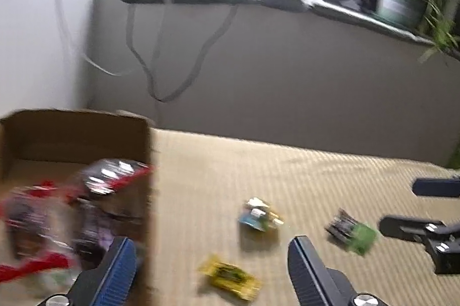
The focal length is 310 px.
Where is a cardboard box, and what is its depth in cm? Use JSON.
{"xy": [137, 149], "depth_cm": 31.9}
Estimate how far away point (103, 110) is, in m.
0.747
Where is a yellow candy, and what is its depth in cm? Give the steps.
Location: (228, 276)
Edge pixels: (202, 264), (257, 294)
Size in the image = √((257 − 202)² + (294 − 264)²) = 63 px
Physical size ≈ 5.0 cm
Depth = focal length × physical size ÷ size in the image = 310 × 5.0 ÷ 63 = 24.6 cm
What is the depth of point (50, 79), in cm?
46.9
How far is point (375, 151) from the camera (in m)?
0.843
